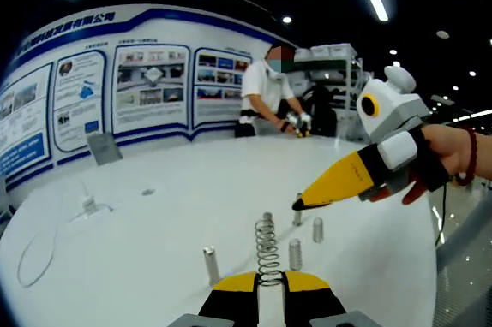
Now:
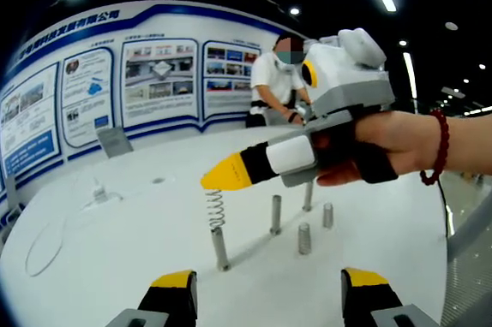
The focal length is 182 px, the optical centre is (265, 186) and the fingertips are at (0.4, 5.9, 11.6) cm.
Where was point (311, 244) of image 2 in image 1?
[301, 260]
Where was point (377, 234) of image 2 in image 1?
[366, 248]
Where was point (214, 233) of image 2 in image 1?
[207, 253]
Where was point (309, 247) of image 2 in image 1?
[299, 263]
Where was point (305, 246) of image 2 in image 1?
[296, 263]
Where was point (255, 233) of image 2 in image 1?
[245, 251]
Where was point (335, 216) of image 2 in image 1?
[325, 230]
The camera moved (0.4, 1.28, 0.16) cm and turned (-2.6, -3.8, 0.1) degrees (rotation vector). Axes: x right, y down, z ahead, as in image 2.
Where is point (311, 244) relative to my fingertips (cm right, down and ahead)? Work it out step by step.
In image 1: (301, 260)
Lens distortion: small
Without the rotation = (301, 260) rotated by (2.6, 3.8, -0.1) degrees = (313, 252)
Parallax in y = 252 - 244 = 8 px, too small to triangulate
Estimated depth ≈ 23.2 cm
Right of the camera ≈ 6.2 cm
Down from the camera ≈ 7.9 cm
Offset = (right, down, depth) - fingertips = (6.2, 7.9, 23.2) - (0.4, 5.9, 11.6) = (5.8, 2.0, 11.6) cm
Between the fingers? no
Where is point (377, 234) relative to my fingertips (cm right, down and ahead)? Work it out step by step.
In image 1: (366, 248)
Lens distortion: too large to triangulate
Estimated depth ≈ 23.9 cm
Right of the camera ≈ 17.6 cm
Down from the camera ≈ 7.6 cm
Offset = (right, down, depth) - fingertips = (17.6, 7.6, 23.9) - (0.4, 5.9, 11.6) = (17.2, 1.7, 12.3) cm
Between the fingers? no
